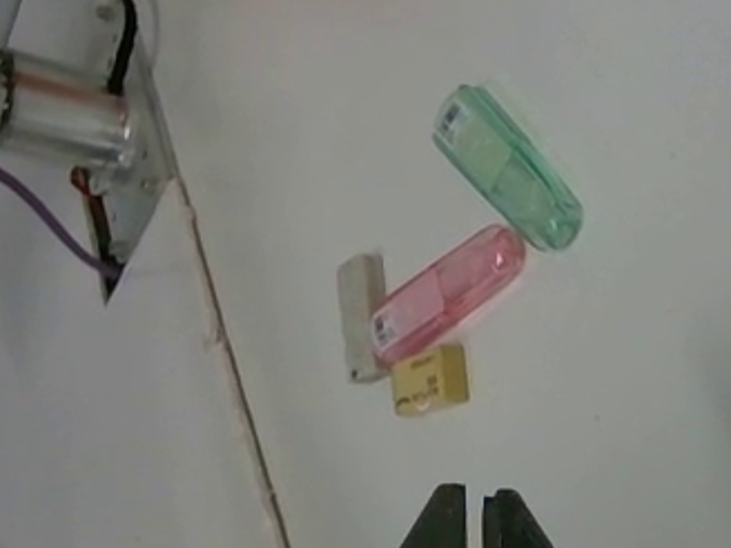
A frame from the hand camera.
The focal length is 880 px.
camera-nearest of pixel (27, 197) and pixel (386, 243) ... pixel (386, 243)
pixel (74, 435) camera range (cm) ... 69.2
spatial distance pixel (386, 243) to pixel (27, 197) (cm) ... 53.4
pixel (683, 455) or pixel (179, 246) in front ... pixel (683, 455)
